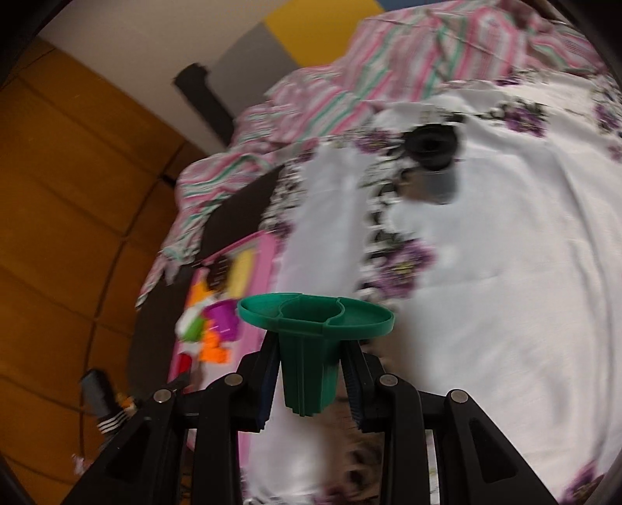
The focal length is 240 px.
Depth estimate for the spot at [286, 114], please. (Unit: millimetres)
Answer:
560
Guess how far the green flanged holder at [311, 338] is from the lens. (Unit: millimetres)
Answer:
97
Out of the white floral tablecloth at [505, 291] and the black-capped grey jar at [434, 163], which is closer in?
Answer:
white floral tablecloth
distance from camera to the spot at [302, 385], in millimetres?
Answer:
96
